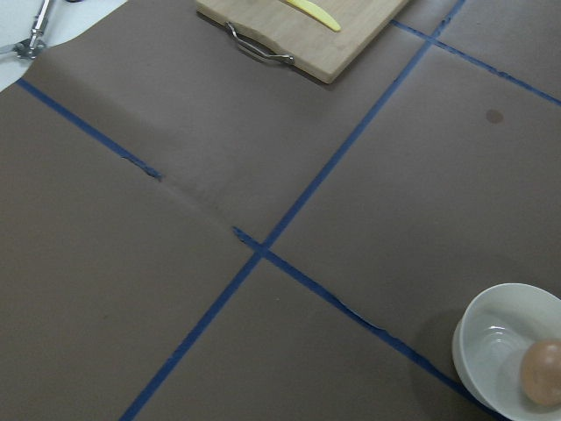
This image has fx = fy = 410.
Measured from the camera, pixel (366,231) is 0.45 m away.
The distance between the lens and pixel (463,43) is 0.59 m.
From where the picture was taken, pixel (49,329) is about 0.39 m away.
